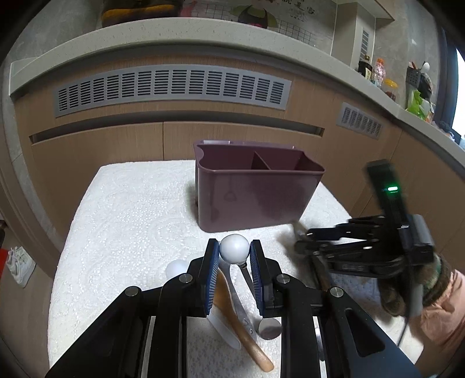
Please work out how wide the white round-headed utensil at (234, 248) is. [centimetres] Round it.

2 centimetres.

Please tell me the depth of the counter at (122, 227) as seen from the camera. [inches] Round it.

9 inches.

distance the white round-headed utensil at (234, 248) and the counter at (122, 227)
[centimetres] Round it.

20 centimetres.

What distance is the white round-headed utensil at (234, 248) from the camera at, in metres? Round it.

0.11 metres.

